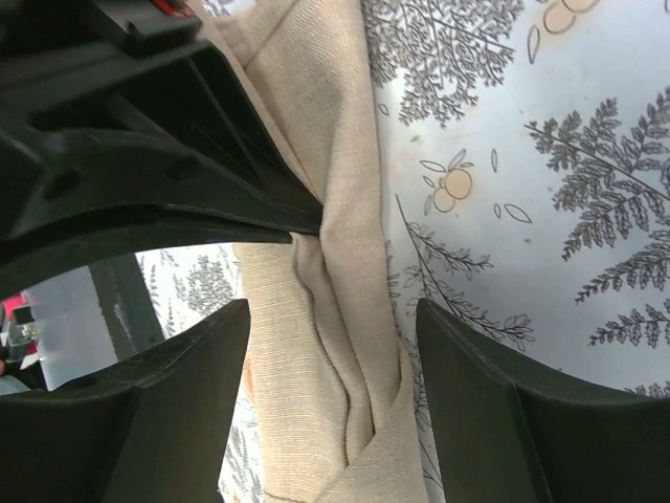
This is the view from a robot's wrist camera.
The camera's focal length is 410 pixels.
The distance separating the cloth at (331, 374) from the fingertips is 4 centimeters.
